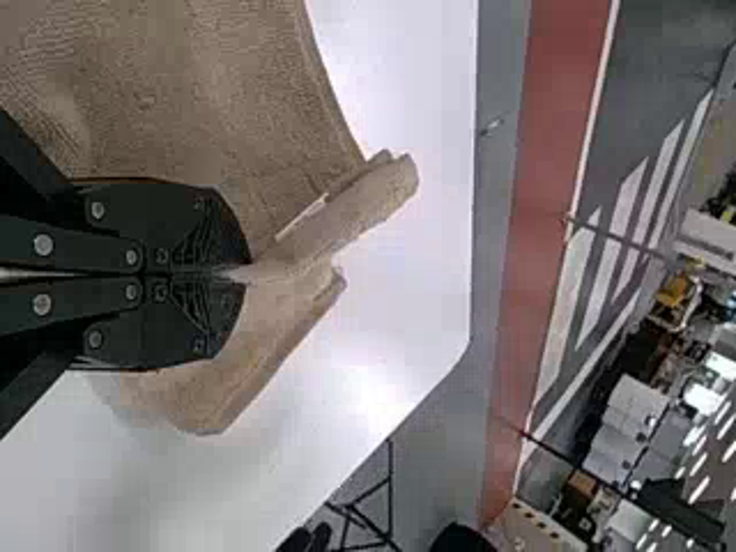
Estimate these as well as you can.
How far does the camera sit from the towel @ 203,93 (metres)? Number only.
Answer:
0.28
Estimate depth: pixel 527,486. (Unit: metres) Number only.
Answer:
6.82
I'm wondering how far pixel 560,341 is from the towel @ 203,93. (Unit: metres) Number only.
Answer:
4.99
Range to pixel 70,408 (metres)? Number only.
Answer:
0.31
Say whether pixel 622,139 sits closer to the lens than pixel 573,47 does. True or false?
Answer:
false
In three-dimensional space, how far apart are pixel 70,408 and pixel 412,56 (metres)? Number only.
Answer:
0.34
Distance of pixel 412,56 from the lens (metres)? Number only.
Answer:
0.39
